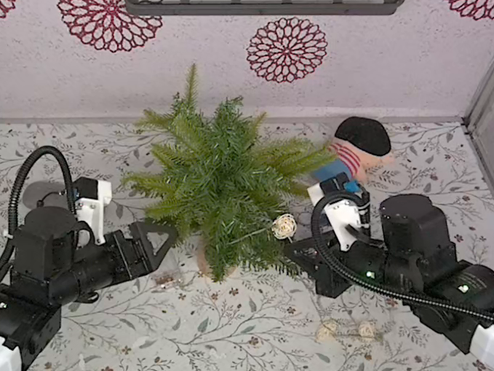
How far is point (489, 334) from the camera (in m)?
0.52
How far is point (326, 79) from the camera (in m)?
1.22
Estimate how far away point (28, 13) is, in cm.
106.6
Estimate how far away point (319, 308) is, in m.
0.95
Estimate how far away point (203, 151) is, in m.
0.74
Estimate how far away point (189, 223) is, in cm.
76.3
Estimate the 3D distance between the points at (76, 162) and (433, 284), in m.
0.79
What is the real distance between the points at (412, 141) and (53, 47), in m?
0.81
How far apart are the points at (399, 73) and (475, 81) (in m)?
0.17
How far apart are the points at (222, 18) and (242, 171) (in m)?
0.46
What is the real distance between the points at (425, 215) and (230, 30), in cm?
65.3
